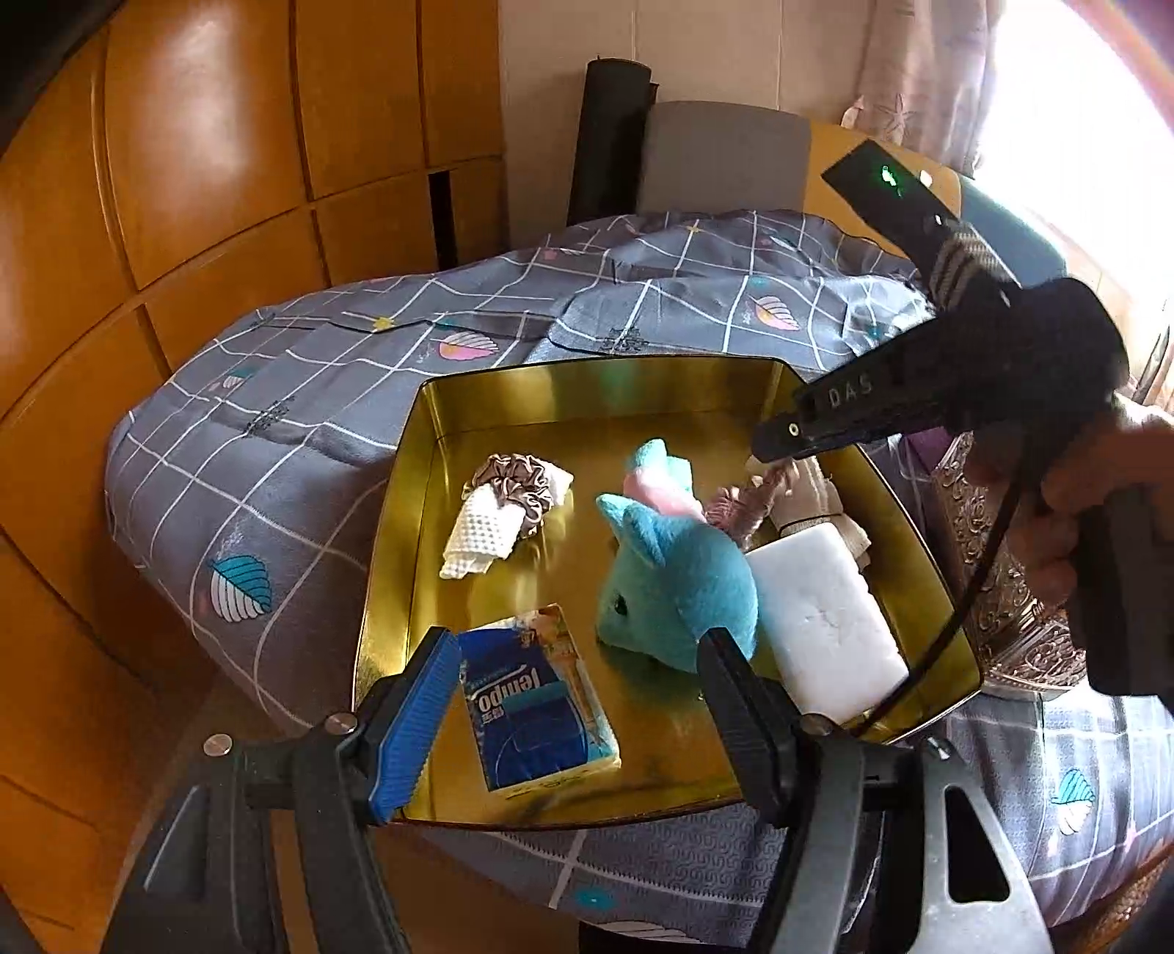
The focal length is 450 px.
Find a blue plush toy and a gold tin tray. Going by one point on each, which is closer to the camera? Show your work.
Blue plush toy: pixel (679, 577), depth ≈ 16.0 cm
Gold tin tray: pixel (580, 415), depth ≈ 33.8 cm
Comparison: 16.0 < 33.8
Closer: blue plush toy
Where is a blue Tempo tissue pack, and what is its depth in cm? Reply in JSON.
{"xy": [540, 723], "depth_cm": 16.0}
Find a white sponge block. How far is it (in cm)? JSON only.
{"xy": [821, 621], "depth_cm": 18.4}
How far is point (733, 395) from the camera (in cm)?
33.3
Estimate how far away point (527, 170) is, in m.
1.116
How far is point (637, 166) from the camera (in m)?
0.847
